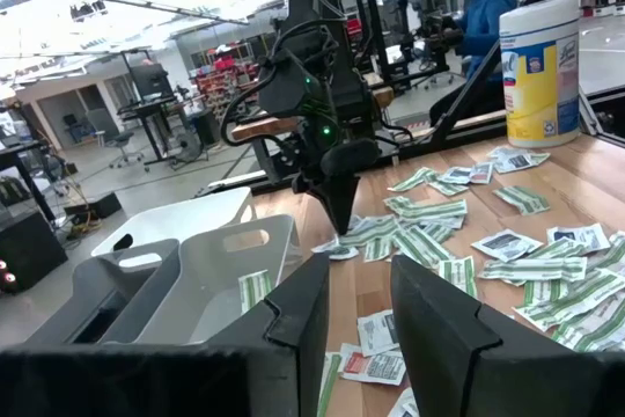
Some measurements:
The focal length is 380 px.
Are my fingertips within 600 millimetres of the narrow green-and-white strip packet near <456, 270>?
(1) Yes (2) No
1
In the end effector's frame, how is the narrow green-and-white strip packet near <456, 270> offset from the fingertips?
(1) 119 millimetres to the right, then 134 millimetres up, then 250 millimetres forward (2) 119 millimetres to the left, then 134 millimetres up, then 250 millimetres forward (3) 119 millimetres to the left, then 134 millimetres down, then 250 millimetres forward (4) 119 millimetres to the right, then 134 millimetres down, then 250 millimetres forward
4
